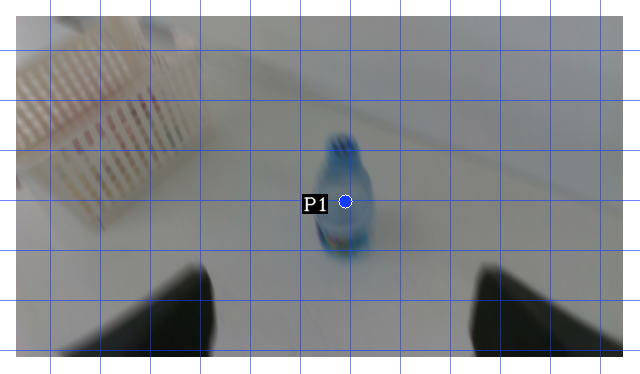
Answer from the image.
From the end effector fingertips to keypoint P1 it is 0.307m.
